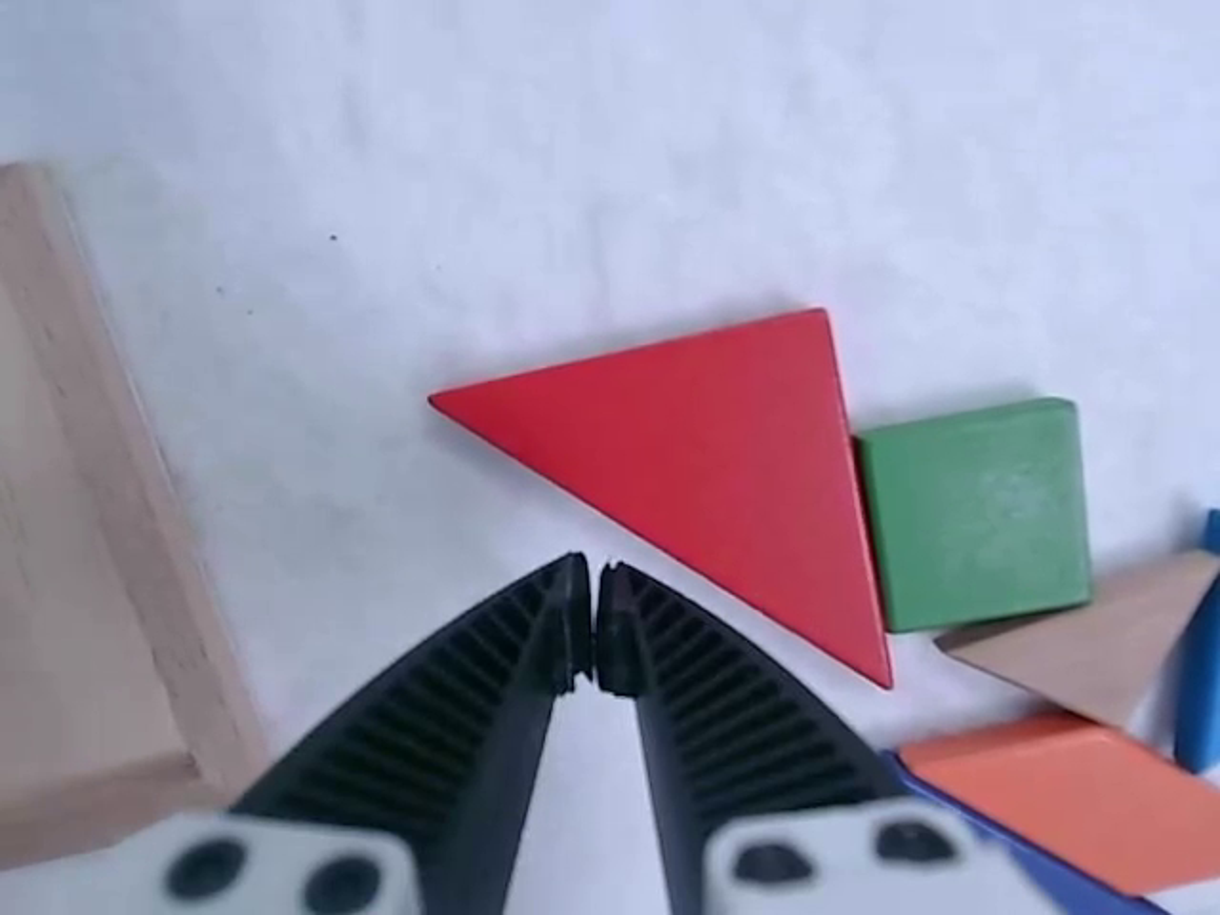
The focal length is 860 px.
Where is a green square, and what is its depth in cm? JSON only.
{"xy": [975, 511], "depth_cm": 15.4}
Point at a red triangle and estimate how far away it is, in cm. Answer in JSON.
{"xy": [704, 448], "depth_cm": 15.5}
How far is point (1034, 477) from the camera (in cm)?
15.3
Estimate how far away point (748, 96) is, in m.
0.15
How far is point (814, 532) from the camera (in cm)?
15.7
